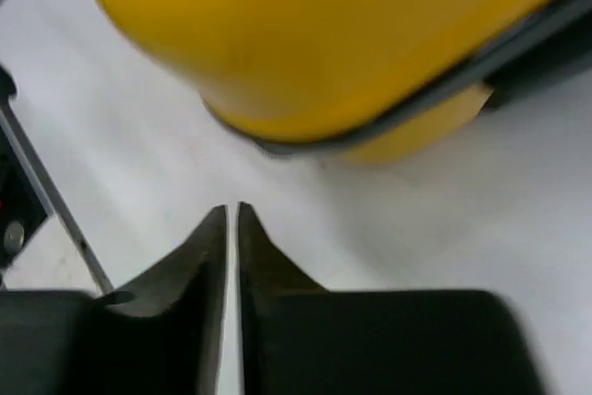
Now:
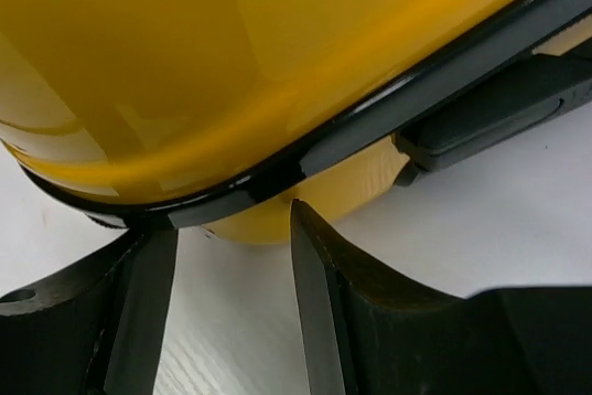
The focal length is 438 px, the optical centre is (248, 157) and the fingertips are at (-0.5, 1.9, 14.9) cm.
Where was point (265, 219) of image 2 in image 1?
[376, 149]
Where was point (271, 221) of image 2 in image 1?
[381, 150]
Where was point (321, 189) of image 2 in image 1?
[418, 126]
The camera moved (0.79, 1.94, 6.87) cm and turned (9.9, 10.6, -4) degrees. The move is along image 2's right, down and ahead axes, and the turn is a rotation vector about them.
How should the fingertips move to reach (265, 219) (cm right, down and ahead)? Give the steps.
Match in image 1: (376, 149)
Lens distortion: too large to triangulate
Depth by eye ≈ 16.0 cm
Right of the camera = (x − centre x) × depth / focal length = (265 − 248) × 16.0 / 438 = 0.6 cm
Down from the camera = (y − centre y) × depth / focal length = (219 − 157) × 16.0 / 438 = 2.3 cm
Offset = (right, down, depth) − fingertips = (0.6, 2.3, 16.0) − (-0.5, 1.9, 14.9) = (1.1, 0.4, 1.1) cm
Between the fingers? maybe
